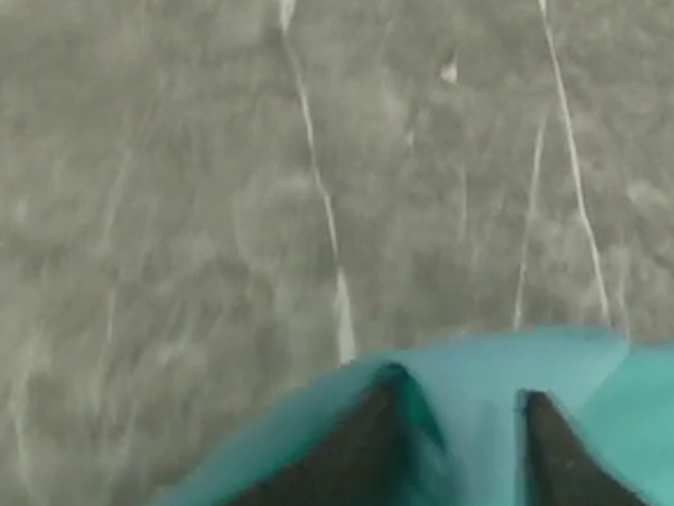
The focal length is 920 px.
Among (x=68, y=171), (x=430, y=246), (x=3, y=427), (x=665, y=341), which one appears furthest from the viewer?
(x=665, y=341)

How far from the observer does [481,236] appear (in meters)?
0.305

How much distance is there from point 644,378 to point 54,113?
0.670ft

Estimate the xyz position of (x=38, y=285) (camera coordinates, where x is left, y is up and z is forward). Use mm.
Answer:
(77, -9, 256)

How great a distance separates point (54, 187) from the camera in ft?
0.863

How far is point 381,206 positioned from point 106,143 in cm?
8.3

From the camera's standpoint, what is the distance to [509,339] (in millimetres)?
300

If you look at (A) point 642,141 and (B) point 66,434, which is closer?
(B) point 66,434

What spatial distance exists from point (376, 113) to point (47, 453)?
141 mm

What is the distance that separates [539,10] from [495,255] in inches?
3.86

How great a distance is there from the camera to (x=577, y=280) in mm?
315

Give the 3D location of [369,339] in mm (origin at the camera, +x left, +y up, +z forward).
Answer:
(-11, -27, 284)

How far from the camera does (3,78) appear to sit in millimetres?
265

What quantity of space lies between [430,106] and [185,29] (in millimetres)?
81

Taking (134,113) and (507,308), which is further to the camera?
(507,308)

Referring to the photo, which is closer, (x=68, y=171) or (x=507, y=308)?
(x=68, y=171)

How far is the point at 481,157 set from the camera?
0.312m

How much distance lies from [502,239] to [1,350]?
156 millimetres

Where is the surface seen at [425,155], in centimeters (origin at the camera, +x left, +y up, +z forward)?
(-3.0, 3.2, 30.5)

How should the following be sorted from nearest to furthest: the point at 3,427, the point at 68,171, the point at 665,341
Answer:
the point at 3,427 → the point at 68,171 → the point at 665,341

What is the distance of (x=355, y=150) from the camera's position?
0.973 ft

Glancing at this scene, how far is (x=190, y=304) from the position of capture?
0.878ft

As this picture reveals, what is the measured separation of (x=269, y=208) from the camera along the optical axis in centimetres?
28.2
